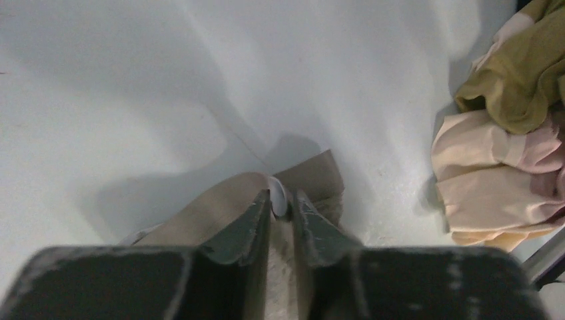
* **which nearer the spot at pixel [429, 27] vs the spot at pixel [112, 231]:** The spot at pixel [112, 231].
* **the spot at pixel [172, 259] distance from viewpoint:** 3.4 centimeters.
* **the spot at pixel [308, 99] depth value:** 20.4 centimeters.
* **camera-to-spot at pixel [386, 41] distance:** 21.3 centimeters.
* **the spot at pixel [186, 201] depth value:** 19.3 centimeters.
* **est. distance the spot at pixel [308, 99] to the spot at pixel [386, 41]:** 7.5 centimeters.
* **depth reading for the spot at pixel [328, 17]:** 19.4 centimeters.
